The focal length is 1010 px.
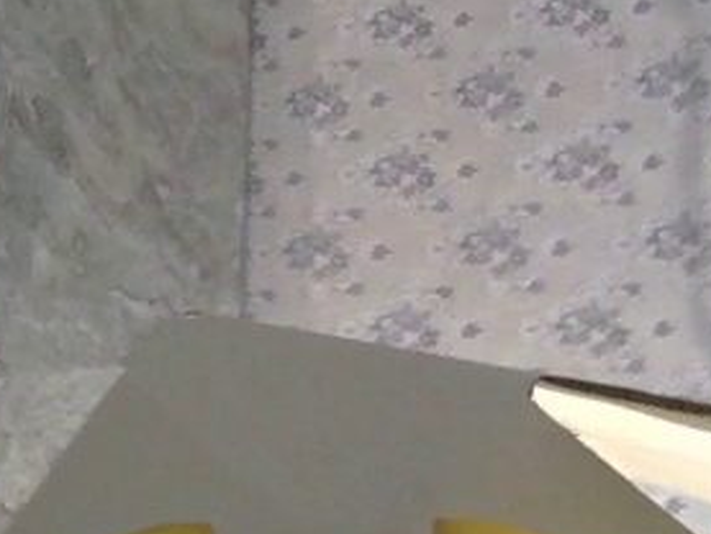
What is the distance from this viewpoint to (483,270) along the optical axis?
724mm

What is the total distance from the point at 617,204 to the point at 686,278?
0.224 feet

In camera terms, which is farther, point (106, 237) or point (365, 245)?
point (365, 245)

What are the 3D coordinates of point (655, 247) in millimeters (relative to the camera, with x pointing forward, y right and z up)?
(702, 205, 14)

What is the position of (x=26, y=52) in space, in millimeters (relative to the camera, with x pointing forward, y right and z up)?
(388, -130, 85)

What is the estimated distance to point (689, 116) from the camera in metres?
0.710

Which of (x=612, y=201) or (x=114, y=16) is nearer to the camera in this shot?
(x=114, y=16)

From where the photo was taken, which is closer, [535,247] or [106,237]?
[106,237]

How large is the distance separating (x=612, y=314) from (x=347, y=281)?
187mm

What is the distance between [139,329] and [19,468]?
126 millimetres

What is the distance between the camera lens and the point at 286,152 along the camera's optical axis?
76.8cm

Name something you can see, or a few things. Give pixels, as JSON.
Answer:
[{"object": "paper box", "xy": [319, 427]}]

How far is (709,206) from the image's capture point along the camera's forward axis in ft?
2.290

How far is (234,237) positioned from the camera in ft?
2.128

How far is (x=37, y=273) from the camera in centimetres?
39.7

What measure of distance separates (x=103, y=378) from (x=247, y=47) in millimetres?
301

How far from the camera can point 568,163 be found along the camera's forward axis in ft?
2.370

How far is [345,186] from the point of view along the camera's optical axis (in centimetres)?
75.4
